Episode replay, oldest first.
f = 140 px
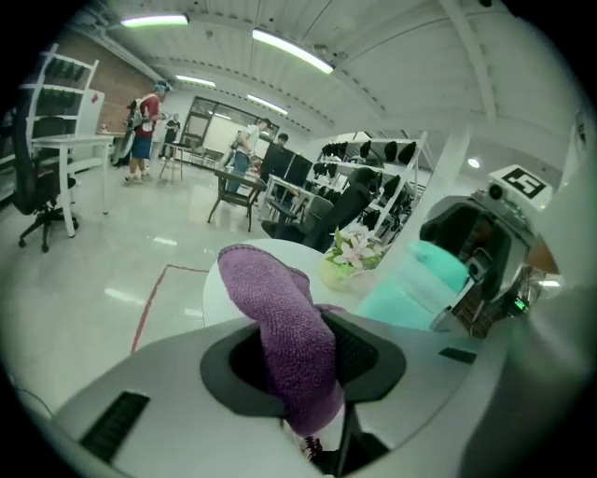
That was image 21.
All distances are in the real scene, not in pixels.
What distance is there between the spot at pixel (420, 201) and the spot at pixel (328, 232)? 1.28 metres
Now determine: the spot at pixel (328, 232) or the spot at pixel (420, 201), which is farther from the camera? the spot at pixel (420, 201)
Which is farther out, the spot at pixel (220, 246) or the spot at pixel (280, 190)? the spot at pixel (280, 190)
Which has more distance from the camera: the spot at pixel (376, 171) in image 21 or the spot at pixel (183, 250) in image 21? the spot at pixel (376, 171) in image 21
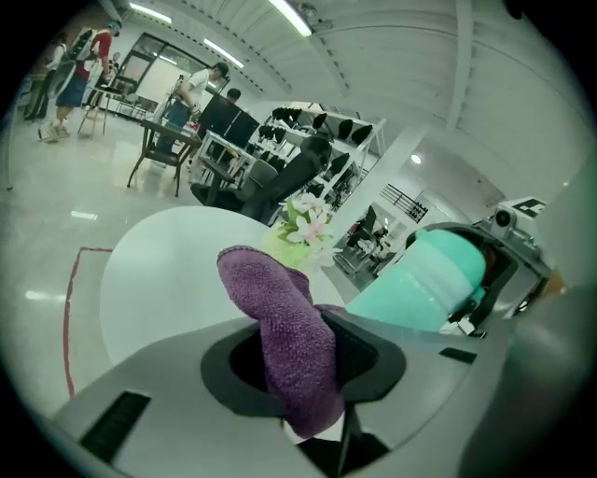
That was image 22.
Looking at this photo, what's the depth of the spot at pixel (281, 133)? 1.79 metres
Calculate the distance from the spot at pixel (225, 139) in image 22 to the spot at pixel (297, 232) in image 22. 2.16 metres
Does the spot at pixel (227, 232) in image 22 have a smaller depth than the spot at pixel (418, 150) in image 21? yep
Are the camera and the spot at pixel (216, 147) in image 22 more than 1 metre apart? yep
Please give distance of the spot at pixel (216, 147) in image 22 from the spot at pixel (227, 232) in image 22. 2.38 metres
